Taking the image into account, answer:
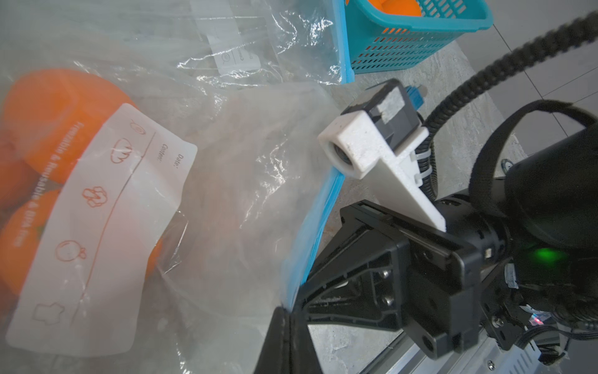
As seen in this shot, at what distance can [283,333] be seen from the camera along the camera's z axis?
0.246ft

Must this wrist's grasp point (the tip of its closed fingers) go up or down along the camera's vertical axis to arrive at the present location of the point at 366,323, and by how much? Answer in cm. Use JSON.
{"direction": "down", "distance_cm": 2.9}

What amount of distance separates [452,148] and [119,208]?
0.46m

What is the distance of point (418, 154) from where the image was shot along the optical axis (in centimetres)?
13.0

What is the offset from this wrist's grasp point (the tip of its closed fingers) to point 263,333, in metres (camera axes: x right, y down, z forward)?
(-0.027, 0.069, 0.094)

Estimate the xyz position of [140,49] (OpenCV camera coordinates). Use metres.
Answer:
(-0.163, -0.143, 0.222)

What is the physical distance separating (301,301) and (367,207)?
78 mm

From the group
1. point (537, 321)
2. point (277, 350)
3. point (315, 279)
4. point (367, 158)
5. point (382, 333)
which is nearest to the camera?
point (277, 350)

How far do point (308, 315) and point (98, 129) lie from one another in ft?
0.55

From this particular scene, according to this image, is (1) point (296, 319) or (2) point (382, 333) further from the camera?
(2) point (382, 333)

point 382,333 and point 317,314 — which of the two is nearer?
point 317,314

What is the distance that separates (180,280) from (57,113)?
0.440 feet

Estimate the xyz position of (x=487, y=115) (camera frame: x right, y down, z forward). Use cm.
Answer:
(40.8, -15.1, 43.7)

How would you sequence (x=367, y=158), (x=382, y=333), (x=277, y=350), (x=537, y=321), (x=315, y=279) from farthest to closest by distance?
(x=537, y=321) > (x=382, y=333) > (x=315, y=279) > (x=367, y=158) > (x=277, y=350)

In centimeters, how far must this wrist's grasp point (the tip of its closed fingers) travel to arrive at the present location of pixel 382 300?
6.4

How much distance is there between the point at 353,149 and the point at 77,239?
15.0 cm

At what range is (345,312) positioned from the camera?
0.14 meters

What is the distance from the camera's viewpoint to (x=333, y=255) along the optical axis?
5.43 inches

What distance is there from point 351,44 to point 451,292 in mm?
256

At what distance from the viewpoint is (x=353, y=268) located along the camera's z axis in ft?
0.41

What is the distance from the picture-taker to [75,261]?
0.359 feet

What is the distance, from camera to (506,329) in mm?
269

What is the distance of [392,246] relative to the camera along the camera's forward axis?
11.7 centimetres

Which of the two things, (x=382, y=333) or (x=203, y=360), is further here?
(x=382, y=333)

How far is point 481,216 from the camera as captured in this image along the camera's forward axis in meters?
0.13

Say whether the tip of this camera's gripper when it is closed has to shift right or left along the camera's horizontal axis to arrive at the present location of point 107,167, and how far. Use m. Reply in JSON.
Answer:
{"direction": "left", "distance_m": 0.107}

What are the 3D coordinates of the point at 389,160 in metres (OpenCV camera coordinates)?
(0.050, -0.016, 0.109)
